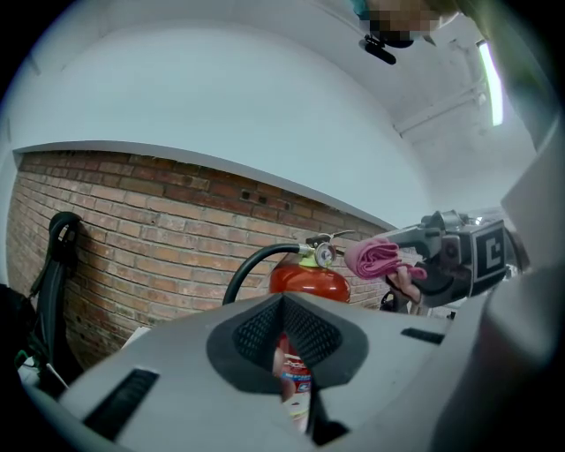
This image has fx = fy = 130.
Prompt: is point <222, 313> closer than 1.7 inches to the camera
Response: No

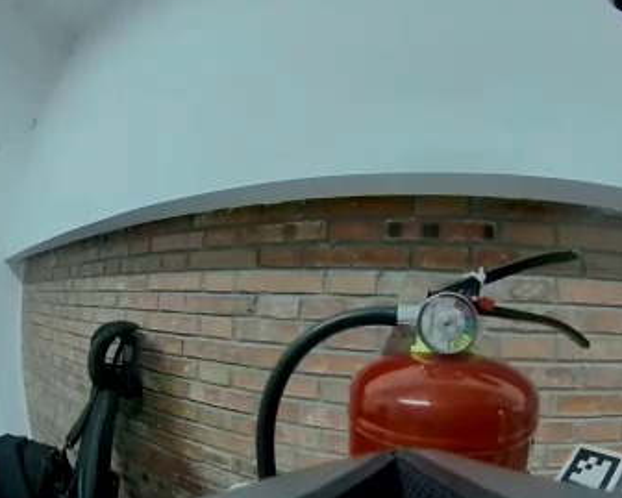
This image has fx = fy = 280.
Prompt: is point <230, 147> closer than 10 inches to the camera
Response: No

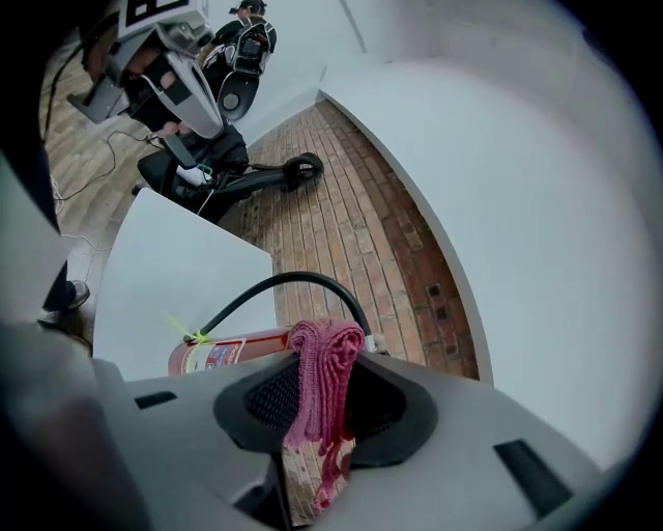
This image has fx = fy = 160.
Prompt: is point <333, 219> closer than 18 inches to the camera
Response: No

